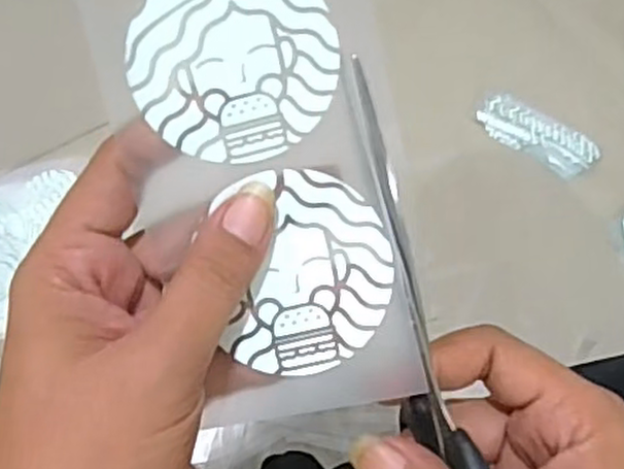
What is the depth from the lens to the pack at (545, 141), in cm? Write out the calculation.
Opposite edges: (480, 104), (591, 167)
Real span parallel to the image plane ≈ 11.9 cm
Span in pixels = √((591 − 480)² + (167 − 104)²) = 128 px
Focal length ≈ 750 px
Distance = focal length × real span / span in pixels = 750 × 11.9 / 128 = 69.7 cm
